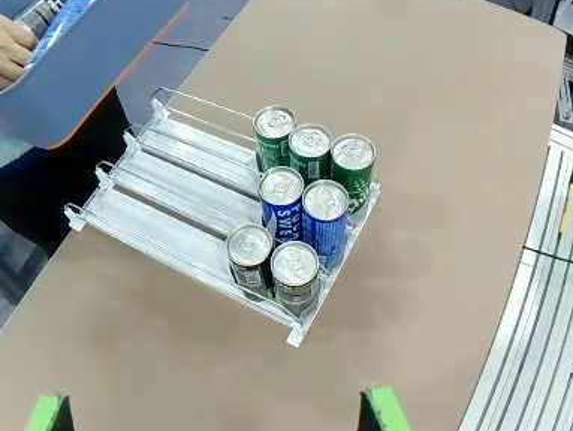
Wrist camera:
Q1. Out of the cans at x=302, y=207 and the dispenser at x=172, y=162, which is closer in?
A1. Going with the cans.

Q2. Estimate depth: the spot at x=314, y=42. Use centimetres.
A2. The depth is 91.3 centimetres.

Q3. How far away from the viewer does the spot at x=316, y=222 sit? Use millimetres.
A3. Roughly 586 millimetres.

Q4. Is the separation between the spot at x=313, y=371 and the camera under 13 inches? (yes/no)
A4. no

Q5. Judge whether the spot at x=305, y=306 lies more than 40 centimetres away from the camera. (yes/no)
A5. yes

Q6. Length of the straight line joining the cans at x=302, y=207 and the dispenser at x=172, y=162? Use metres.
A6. Roughly 0.275 metres in a straight line.

